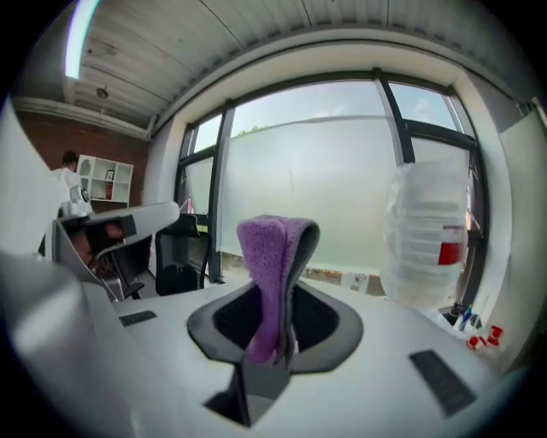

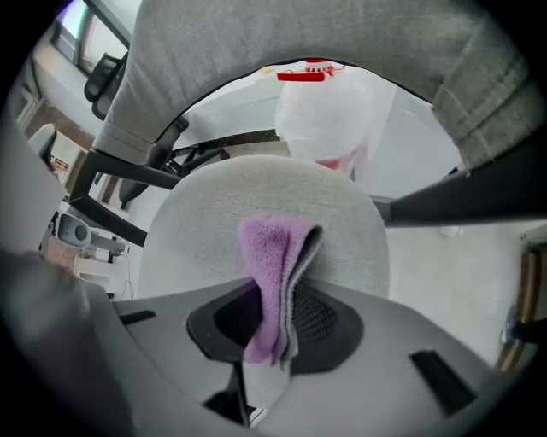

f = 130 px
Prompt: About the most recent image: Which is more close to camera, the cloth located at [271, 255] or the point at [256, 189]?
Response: That would be the cloth located at [271, 255].

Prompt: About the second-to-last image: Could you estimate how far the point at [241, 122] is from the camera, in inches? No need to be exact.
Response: I'd say 50 inches.

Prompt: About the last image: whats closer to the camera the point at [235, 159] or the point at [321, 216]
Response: The point at [321, 216] is closer to the camera.

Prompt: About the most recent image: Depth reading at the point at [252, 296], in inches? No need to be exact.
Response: Roughly 3 inches.

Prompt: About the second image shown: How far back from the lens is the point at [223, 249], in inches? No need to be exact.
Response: The point at [223, 249] sits about 6 inches away.

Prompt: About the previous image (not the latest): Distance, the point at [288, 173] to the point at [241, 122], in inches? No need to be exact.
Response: I'd say 37 inches.

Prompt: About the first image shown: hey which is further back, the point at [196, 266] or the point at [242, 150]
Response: The point at [242, 150] is farther.

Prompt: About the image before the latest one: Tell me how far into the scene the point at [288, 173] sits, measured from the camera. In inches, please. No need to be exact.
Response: The point at [288, 173] sits about 40 inches away.

